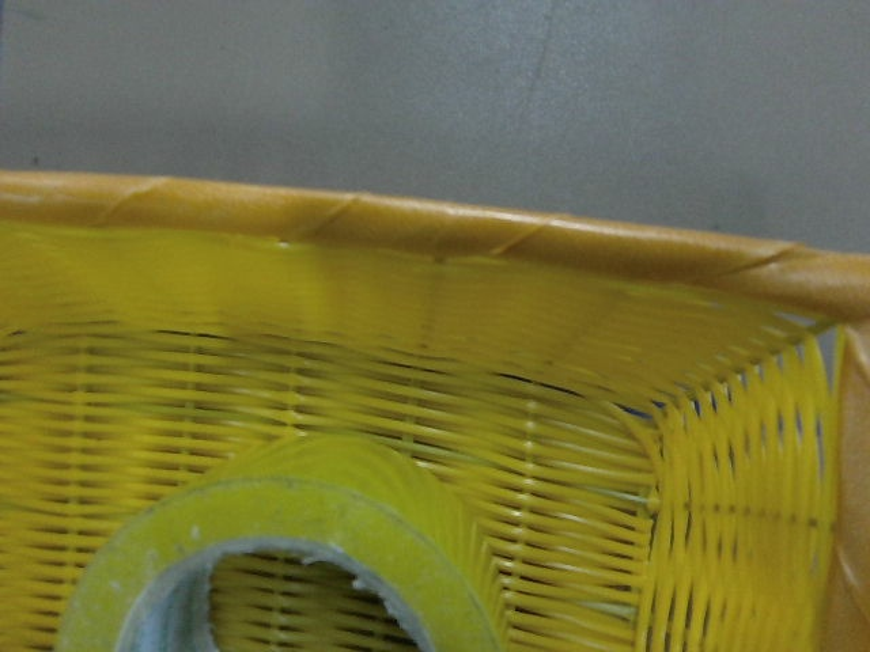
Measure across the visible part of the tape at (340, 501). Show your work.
Actual size ≈ 10.1 cm
Opposite edges: (106, 544), (485, 544)
Size in pixels = 485 - 106 = 379 px
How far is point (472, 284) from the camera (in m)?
0.149
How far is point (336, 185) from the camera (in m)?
0.207
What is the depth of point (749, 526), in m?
0.157
